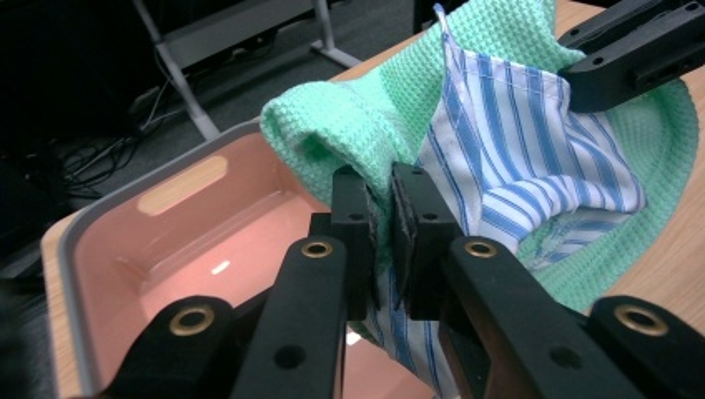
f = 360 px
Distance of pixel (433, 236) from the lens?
approximately 3.1 inches

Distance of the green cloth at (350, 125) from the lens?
approximately 4.0 inches

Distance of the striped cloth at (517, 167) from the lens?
approximately 4.7 inches

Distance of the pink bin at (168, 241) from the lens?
approximately 13.1 inches

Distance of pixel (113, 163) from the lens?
approximately 62.9 inches

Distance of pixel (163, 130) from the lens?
approximately 67.6 inches

